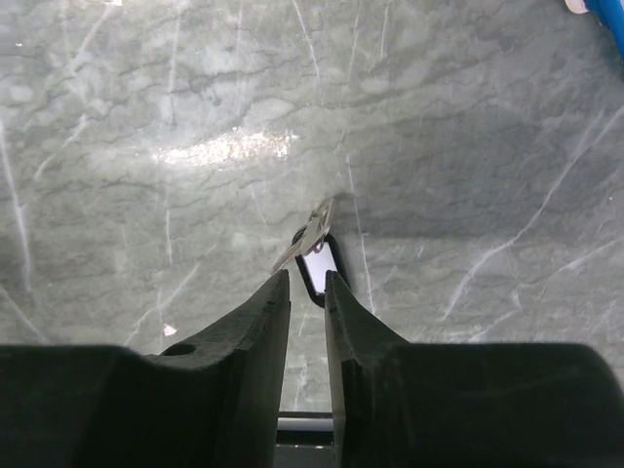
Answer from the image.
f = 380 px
What depth would a depth sensor at the camera report for point [86, 223]? Reply in plain English. -> I'd estimate 18.5 centimetres.
What depth would a depth sensor at the camera report for point [214, 445]? Reply in plain English. -> I'd estimate 6.3 centimetres.
What depth would a depth sensor at the camera report for point [356, 235]? Reply in plain English. -> I'd estimate 17.2 centimetres.
What depth would a depth sensor at the camera report for point [502, 276]? Reply in plain English. -> I'd estimate 17.5 centimetres.
What depth would a depth sensor at the camera report for point [79, 151]? Reply in plain English. -> I'd estimate 16.6 centimetres.
What depth would a depth sensor at the camera report for point [437, 165]? Reply in plain English. -> I'd estimate 15.1 centimetres.
Please report the distance between the lens and point [487, 168]. Reply in plain English. -> 15.0 centimetres.
Estimate the distance that separates point [437, 165] and point [487, 168]. Reply in plain English. -> 2.0 centimetres
